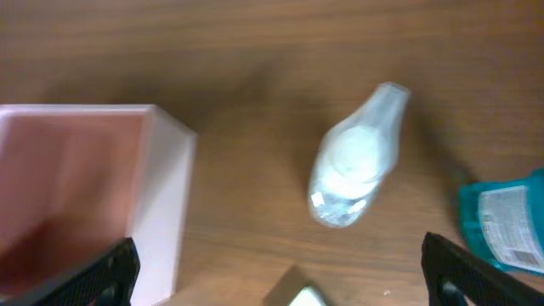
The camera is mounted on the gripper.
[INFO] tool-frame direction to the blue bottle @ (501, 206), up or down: down
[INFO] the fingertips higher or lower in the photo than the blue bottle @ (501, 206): lower
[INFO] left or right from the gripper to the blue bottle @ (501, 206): right
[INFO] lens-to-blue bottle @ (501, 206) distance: 20.8 cm
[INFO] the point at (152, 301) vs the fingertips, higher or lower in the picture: lower
